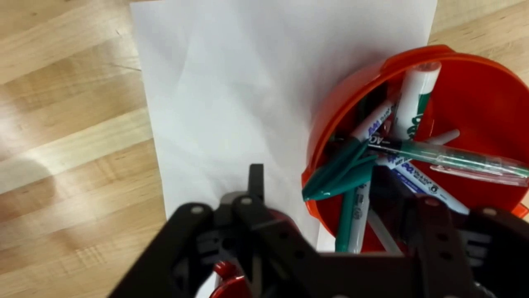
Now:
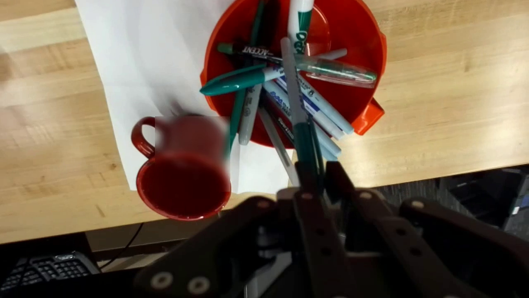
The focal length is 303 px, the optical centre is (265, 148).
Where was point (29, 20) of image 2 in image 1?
[76, 137]
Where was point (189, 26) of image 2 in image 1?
[250, 111]
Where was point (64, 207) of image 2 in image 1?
out of view
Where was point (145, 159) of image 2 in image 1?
hidden
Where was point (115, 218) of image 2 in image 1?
out of view
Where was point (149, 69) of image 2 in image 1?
[208, 165]
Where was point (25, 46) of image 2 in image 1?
[72, 164]
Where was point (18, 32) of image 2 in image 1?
[65, 150]
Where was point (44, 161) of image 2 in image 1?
[96, 285]
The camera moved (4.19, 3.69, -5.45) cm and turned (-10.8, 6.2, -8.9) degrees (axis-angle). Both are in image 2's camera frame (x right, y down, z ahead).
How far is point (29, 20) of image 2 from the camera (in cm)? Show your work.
In image 1: (76, 137)
Lens distortion: small
With the camera's turn undone = (76, 137) rotated by (10.8, -6.2, 8.9) degrees = (28, 40)
Shift in y = 40 - 20 = 20 px
Pixels from centre = 40 - 148 = -108 px
Depth = (focal length * move down - pixels from centre * move ahead) / shift = (303 * 3.69 - (-108) * (-5.45)) / 20 = (1118.07 - 588.6) / 20 = 529.47 / 20 = 26.5 cm
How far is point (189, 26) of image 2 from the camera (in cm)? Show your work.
In image 1: (250, 111)
Lens distortion: small
With the camera's turn undone = (250, 111) rotated by (10.8, -6.2, 8.9) degrees = (226, 46)
Shift in x = 226 - 189 = 37 px
Pixels from centre = 226 - 265 = -39 px
Depth = (focal length * move right - pixels from centre * move ahead) / shift = (303 * 4.19 - (-39) * (-5.45)) / 37 = (1269.57 - 212.55) / 37 = 1057.02 / 37 = 28.6 cm
